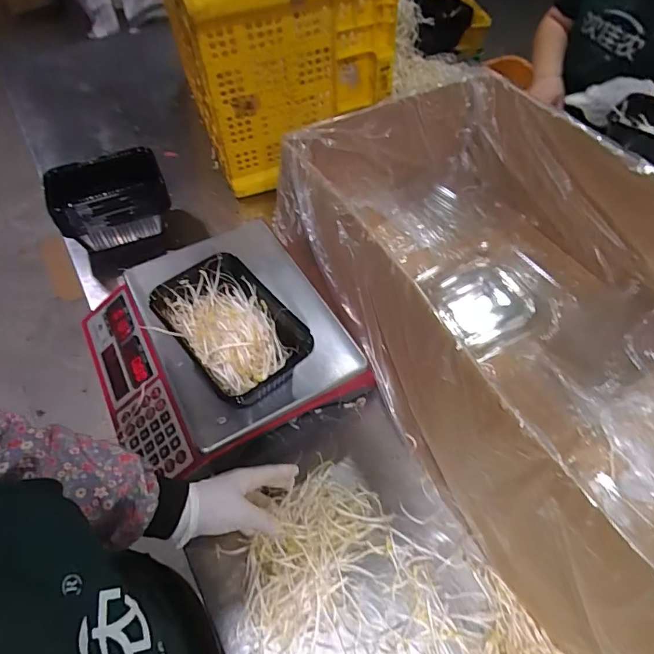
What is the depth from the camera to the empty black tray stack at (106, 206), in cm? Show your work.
Opposite edges: (50, 215), (166, 187)
Actual span parallel to the image plane ≈ 20.8 cm
Apparent span = √((166 − 50)² + (215 − 187)²) = 119 px
Focal length ≈ 450 px
Depth = focal length × actual span / apparent span = 450 × 20.8 / 119 = 78.7 cm
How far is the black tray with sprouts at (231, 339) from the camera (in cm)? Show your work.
Opposite edges: (188, 268), (282, 383)
Actual span parallel to the image plane ≈ 17.2 cm
Apparent span = √((282 − 188)² + (383 − 268)²) = 149 px
Depth = focal length × actual span / apparent span = 450 × 17.2 / 149 = 51.9 cm
